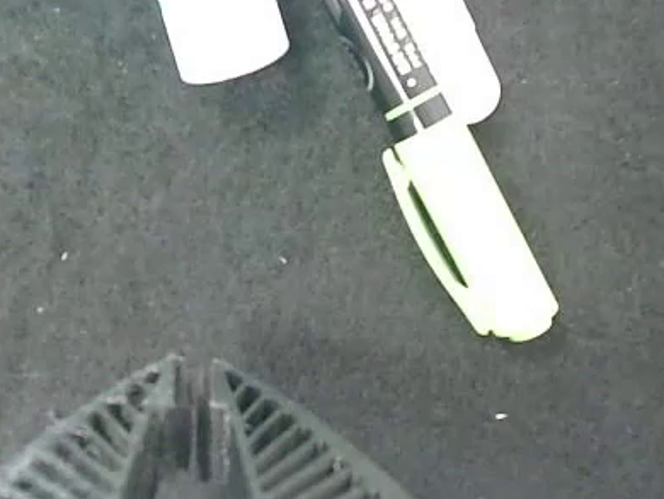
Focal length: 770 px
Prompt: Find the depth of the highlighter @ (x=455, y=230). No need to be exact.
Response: 14 centimeters

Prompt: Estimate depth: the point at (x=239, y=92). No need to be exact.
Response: 15 centimeters

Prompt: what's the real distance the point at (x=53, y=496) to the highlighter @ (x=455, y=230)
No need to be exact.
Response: 8 centimeters

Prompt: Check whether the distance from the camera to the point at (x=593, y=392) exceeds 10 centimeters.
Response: yes

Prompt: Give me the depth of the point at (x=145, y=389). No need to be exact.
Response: 12 centimeters

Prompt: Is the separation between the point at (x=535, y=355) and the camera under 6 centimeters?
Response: no

